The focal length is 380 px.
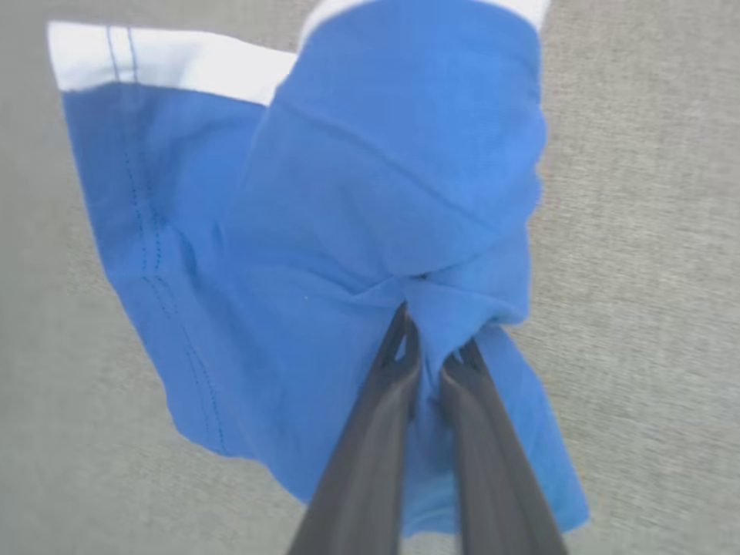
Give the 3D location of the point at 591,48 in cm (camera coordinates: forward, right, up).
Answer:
(15.5, 9.7, 10.1)

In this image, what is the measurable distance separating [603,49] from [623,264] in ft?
0.317

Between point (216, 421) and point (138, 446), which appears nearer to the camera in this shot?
point (216, 421)

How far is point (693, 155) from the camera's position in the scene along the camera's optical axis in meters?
0.135

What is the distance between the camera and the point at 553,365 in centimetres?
13.9

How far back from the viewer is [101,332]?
0.212m

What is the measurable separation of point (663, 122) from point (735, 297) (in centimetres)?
7.4

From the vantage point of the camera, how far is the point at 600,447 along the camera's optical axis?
0.131m

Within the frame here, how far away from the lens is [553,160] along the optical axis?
0.496 feet

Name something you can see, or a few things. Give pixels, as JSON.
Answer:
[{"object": "garment", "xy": [351, 216]}]

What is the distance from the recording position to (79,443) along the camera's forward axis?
212 mm

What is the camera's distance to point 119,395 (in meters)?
0.205

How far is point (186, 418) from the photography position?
0.600 ft

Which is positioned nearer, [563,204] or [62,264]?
[563,204]

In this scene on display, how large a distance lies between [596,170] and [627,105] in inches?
1.25

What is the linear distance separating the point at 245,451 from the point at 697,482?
17.5cm

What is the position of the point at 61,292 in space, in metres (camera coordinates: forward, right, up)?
(0.225, -0.170, -0.008)

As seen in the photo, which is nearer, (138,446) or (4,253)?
(138,446)
